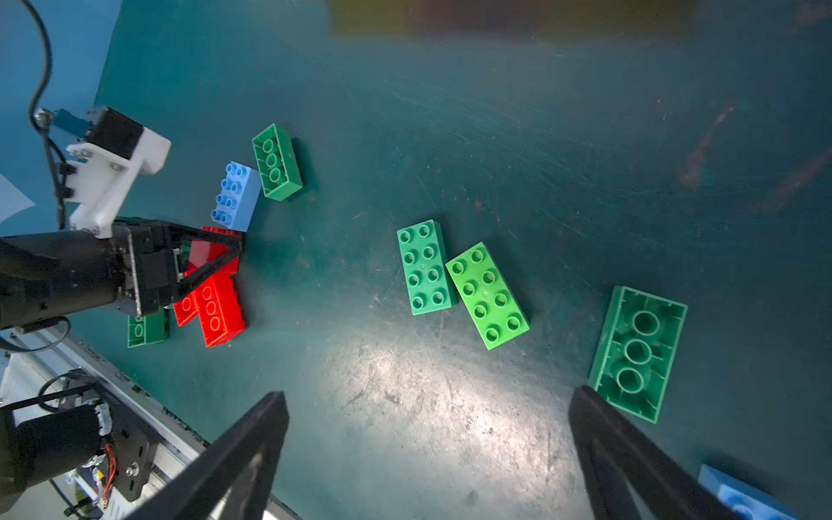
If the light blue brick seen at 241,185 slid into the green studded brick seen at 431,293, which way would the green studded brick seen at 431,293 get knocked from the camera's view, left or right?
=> right
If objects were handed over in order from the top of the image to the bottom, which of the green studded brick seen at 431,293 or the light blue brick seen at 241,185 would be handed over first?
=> the light blue brick
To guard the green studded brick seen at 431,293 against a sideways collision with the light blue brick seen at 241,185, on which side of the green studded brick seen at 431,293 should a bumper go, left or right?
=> left
